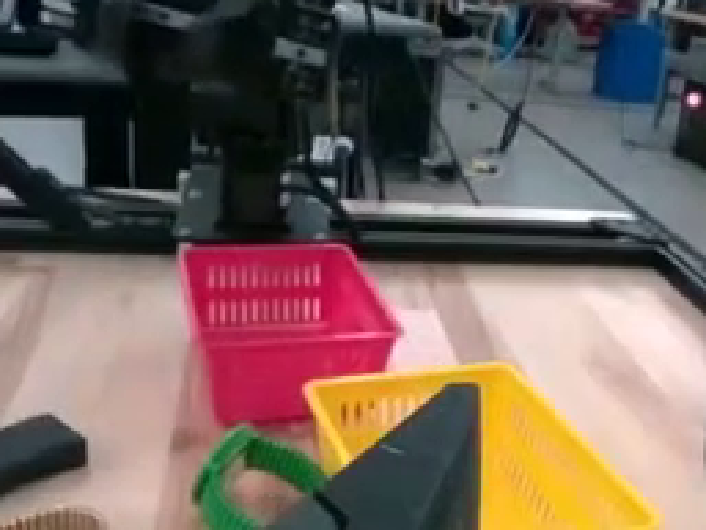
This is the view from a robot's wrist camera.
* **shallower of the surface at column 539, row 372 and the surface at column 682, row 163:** the surface at column 539, row 372
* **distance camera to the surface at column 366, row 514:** 0.07 m
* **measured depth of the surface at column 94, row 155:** 1.29 m
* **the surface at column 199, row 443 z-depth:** 0.50 m
